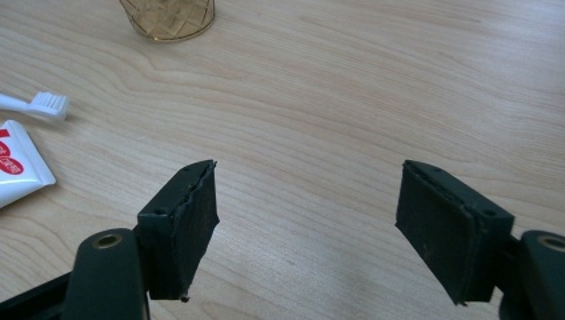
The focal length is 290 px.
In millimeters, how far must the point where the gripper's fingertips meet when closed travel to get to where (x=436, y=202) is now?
48

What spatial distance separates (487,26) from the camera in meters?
0.240

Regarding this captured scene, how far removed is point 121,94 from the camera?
0.201 meters

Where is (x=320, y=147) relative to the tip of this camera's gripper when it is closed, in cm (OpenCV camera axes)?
(1.4, -1.4, 6.2)

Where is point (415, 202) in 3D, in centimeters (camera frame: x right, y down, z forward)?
(4.1, 1.3, 8.9)

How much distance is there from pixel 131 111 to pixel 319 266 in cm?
15.4

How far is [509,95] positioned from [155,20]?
26.1 centimetres

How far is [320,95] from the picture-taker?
0.198 m

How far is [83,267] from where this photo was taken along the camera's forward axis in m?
0.056

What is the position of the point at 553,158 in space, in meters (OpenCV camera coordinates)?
(0.158, -0.001, 0.168)

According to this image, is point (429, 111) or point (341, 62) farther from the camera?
point (341, 62)

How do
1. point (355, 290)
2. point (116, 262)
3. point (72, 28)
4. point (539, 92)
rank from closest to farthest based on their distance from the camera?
point (116, 262), point (355, 290), point (539, 92), point (72, 28)

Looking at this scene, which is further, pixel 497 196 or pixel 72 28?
pixel 72 28

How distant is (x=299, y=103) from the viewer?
194 mm

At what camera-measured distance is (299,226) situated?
147 mm

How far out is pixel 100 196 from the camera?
158 millimetres

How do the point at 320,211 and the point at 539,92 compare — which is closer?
the point at 320,211

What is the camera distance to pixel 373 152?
171mm

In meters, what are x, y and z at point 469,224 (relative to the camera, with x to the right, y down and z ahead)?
(0.043, 0.015, 0.066)

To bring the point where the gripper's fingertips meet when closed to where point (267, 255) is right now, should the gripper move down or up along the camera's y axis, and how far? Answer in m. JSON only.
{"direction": "down", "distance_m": 0.040}

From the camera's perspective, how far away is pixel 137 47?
0.229m

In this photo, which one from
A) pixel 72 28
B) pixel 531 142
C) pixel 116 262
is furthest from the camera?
pixel 72 28

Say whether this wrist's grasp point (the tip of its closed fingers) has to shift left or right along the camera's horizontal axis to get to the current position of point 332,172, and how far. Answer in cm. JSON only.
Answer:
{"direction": "right", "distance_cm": 2.0}

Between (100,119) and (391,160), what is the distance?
7.30 inches

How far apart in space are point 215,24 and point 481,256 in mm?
247

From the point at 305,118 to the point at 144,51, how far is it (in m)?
0.142

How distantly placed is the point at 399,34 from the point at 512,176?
0.453 ft
